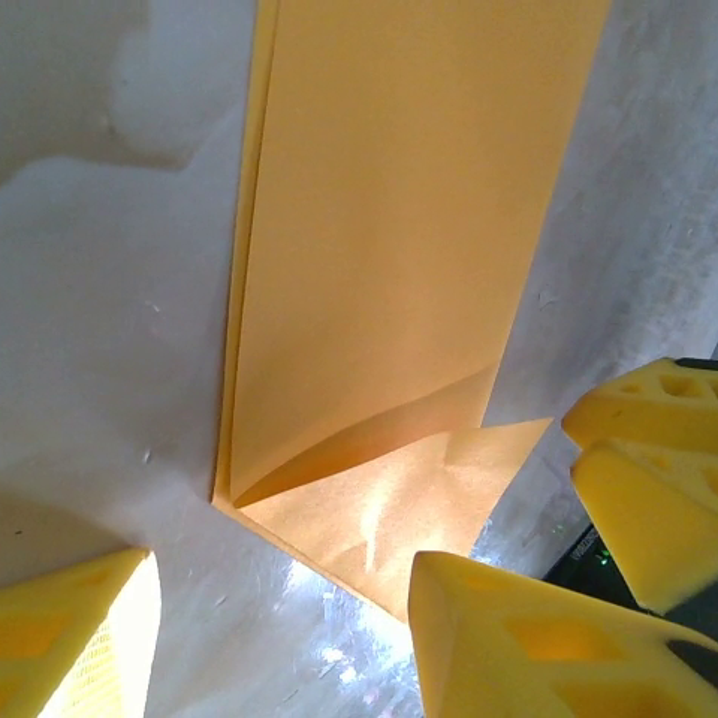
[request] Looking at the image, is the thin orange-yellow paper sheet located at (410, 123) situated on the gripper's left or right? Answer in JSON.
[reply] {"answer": "right"}
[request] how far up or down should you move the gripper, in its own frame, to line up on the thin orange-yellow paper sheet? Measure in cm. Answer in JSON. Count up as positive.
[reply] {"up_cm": 6.5}
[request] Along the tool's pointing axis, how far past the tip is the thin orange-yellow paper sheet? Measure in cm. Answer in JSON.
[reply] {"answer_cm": 3.5}
